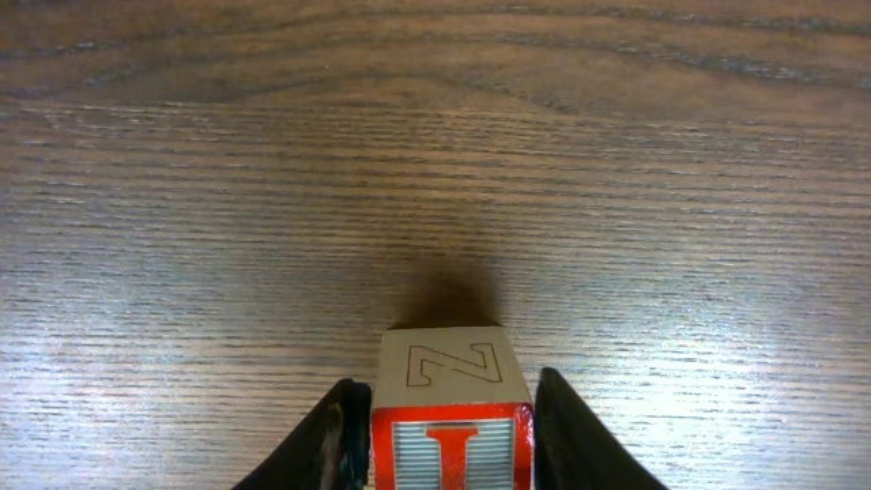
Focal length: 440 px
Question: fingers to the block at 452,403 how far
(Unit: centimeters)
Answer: Around 1.7cm to the block at 452,403.

